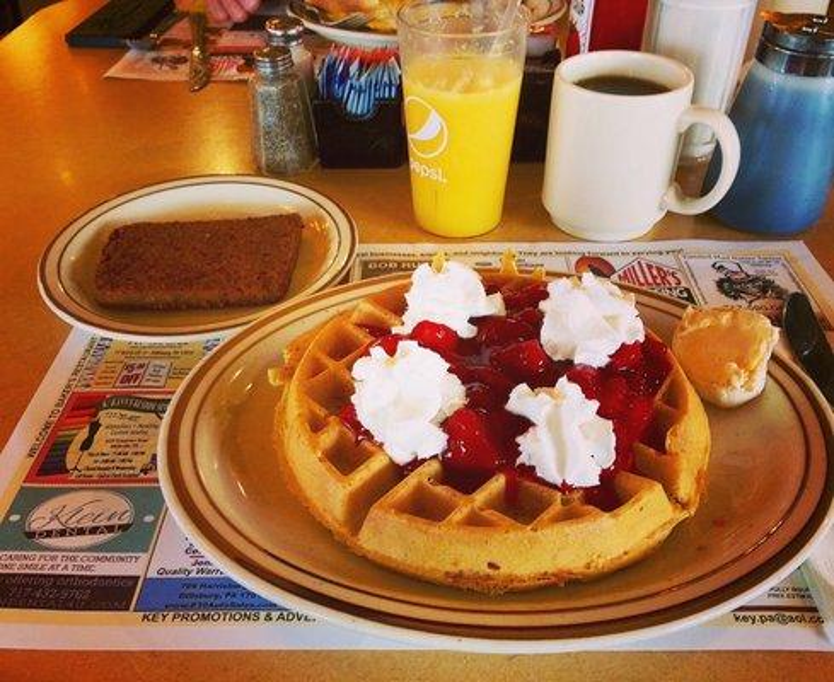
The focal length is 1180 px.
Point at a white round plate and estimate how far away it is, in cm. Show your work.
Pixel: (191, 203)
Opposite edges: (38, 282), (352, 220)
Apparent span = √((352 − 38)² + (282 − 220)²) = 320 px
Physical span ≈ 17.6 cm
Distance = focal length × physical span / apparent span = 1180 × 17.6 / 320 = 64.9 cm
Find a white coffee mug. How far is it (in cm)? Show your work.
Pixel: (625, 147)
Opposite edges: (580, 237), (667, 58)
Apparent span = √((667 − 580)² + (237 − 58)²) = 199 px
Physical span ≈ 10.8 cm
Distance = focal length × physical span / apparent span = 1180 × 10.8 / 199 = 64.0 cm
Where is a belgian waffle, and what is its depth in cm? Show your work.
Pixel: (483, 514)
Opposite edges: (275, 435), (681, 520)
Apparent span = √((681 − 275)² + (520 − 435)²) = 415 px
Physical span ≈ 16.6 cm
Distance = focal length × physical span / apparent span = 1180 × 16.6 / 415 = 47.2 cm
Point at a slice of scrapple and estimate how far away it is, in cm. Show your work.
Pixel: (198, 263)
Opposite edges: (96, 275), (297, 253)
Apparent span = √((297 − 96)² + (275 − 253)²) = 202 px
Physical span ≈ 10.7 cm
Distance = focal length × physical span / apparent span = 1180 × 10.7 / 202 = 62.5 cm
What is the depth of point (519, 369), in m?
0.497
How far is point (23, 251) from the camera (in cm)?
66.4
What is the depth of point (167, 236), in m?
0.646
